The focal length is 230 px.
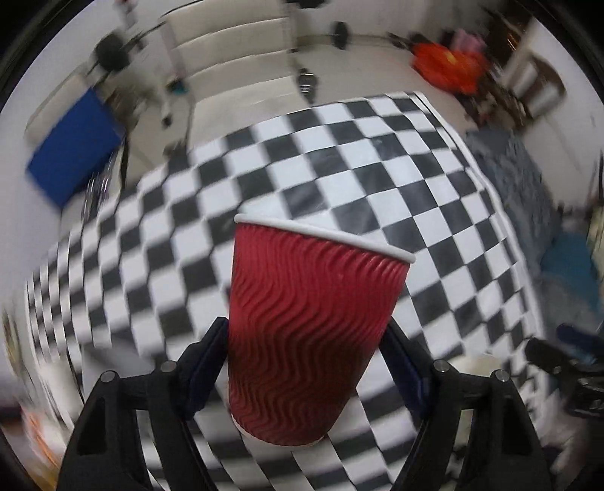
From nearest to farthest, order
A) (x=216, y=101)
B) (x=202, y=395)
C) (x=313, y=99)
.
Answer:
(x=202, y=395)
(x=216, y=101)
(x=313, y=99)

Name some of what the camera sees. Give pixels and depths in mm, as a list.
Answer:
- red ribbed paper cup [310, 332]: 73 mm
- checkered tablecloth [339, 150]: 264 mm

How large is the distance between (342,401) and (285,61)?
0.96 m

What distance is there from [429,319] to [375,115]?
11.12 inches

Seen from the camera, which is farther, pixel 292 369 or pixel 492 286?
pixel 492 286

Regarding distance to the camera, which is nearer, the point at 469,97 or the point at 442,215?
the point at 442,215

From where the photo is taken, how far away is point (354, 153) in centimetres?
26.4

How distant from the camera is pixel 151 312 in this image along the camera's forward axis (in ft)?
0.71

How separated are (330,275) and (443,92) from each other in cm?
219.8

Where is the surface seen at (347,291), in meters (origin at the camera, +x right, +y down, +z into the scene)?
(0.014, 0.011, 0.071)

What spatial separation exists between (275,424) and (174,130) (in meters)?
1.59

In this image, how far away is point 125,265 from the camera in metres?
0.23

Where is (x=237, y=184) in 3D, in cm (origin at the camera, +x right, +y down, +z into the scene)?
(-7.7, -8.3, 25.2)

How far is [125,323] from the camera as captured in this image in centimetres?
21.1

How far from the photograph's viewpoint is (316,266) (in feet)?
0.23

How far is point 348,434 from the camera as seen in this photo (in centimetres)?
18.8

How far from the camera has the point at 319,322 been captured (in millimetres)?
72

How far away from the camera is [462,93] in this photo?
122.8cm
